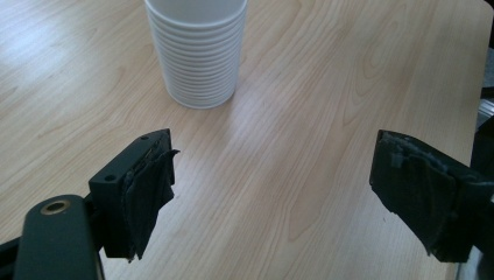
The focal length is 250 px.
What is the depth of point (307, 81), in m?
0.275
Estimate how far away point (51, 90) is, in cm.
23.5
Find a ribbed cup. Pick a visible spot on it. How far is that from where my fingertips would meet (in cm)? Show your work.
Where the fingertips would meet: at (269, 154), depth ≈ 11.2 cm
Ribbed cup: at (197, 53), depth ≈ 18.0 cm
Ahead = object depth - fingertip depth = 18.0 - 11.2 = 6.8 cm
Right of the fingertips ≈ -4.5 cm
Down from the fingertips ≈ -6.8 cm
Total distance = √(ahead² + right² + down²) = √(6.8² + (-4.5)² + (-6.8)²) = 10.6 cm
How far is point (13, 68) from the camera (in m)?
0.241
